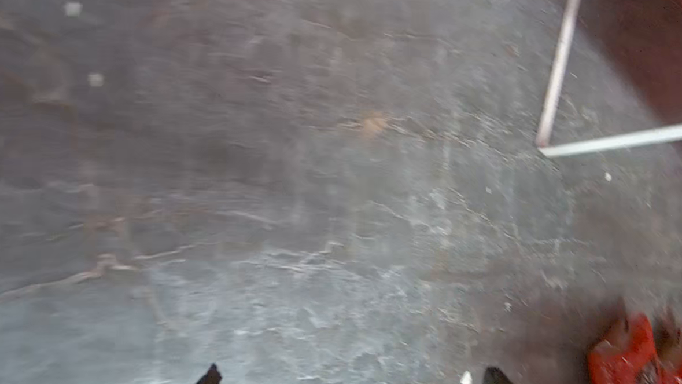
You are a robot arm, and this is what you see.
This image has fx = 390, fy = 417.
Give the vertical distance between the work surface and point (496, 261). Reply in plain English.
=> Its height is 0.0 in.
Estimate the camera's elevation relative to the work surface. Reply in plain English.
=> The camera is at 7.7 in.
